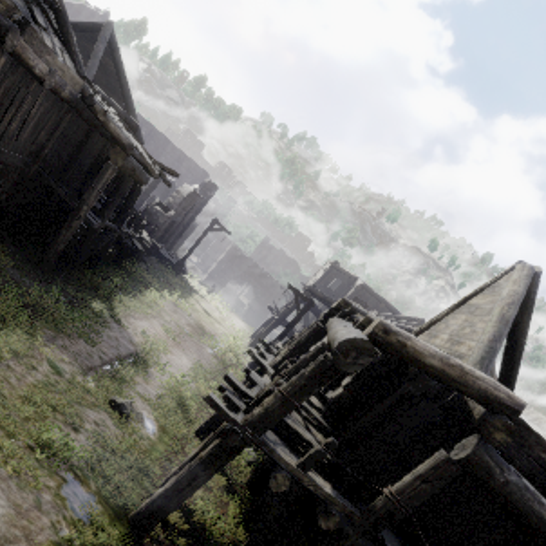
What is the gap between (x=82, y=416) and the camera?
11191mm

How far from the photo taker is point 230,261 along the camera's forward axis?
60440 millimetres

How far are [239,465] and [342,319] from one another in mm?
5525

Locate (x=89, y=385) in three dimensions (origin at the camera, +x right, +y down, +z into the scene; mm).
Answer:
(-4300, 2630, 12896)

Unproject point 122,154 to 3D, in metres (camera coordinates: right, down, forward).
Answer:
(-4.87, -3.67, 18.85)

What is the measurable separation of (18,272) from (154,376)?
5.15 metres

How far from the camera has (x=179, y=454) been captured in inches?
544

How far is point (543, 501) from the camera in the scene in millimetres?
8902

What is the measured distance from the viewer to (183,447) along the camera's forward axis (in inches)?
573

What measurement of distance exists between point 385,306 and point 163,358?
96.2 ft

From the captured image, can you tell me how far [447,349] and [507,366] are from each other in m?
3.25

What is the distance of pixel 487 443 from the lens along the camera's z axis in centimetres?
900

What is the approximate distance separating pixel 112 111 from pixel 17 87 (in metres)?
5.20

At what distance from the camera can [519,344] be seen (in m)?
16.5

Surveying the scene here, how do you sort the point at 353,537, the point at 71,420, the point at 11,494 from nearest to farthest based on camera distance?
the point at 11,494 < the point at 353,537 < the point at 71,420

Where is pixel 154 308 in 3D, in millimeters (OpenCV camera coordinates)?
(-5268, 1588, 25302)

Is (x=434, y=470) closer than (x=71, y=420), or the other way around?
(x=434, y=470)

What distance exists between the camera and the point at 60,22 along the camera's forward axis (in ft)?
59.8

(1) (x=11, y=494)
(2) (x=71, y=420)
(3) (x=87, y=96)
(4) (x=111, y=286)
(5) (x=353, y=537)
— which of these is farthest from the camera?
(4) (x=111, y=286)

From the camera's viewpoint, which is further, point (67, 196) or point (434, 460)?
point (67, 196)

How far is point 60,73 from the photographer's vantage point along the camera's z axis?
55.3ft

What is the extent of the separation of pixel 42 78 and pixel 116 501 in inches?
467

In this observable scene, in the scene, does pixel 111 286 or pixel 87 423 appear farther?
pixel 111 286
